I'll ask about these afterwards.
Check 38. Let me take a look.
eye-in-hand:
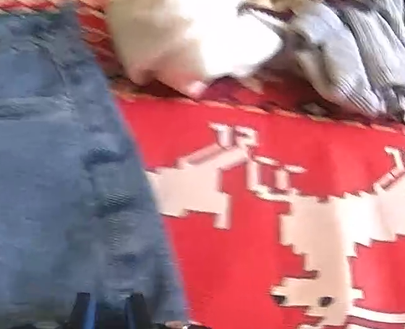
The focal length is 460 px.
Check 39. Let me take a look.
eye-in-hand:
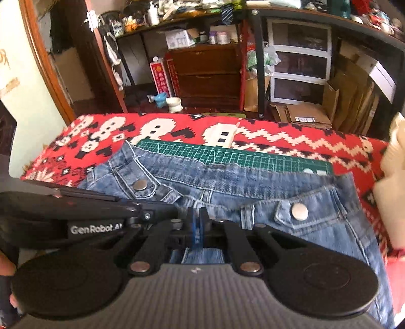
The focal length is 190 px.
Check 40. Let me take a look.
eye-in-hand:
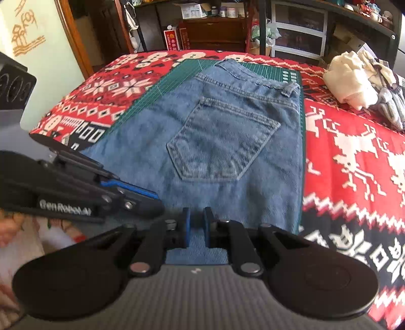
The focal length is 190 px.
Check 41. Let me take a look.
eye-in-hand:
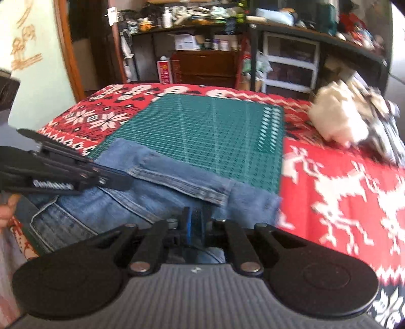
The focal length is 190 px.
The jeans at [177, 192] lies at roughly 8 in from the camera.
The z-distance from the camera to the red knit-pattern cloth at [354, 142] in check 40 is 8 in.
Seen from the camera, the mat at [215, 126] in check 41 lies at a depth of 13 in.
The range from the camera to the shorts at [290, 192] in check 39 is 7 in.
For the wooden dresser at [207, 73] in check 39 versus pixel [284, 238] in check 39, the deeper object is the wooden dresser at [207, 73] in check 39.
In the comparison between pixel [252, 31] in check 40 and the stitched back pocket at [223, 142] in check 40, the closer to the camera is the stitched back pocket at [223, 142] in check 40.
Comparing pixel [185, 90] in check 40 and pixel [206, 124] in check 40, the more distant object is pixel [185, 90] in check 40.
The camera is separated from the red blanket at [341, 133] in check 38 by 11 in.
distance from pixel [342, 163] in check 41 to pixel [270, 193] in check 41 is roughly 6 in
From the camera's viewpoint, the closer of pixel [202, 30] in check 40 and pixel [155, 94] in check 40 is pixel [155, 94] in check 40.
